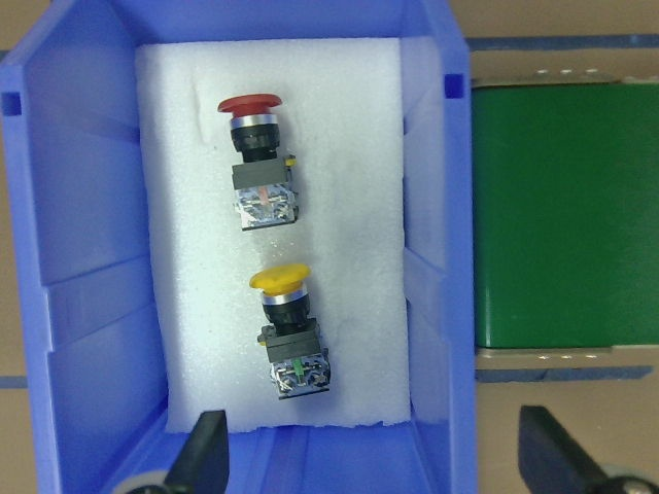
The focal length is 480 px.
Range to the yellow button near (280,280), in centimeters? The depth is 29.2 centimeters.
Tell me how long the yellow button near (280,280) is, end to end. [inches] Somewhere around 1.5 inches.
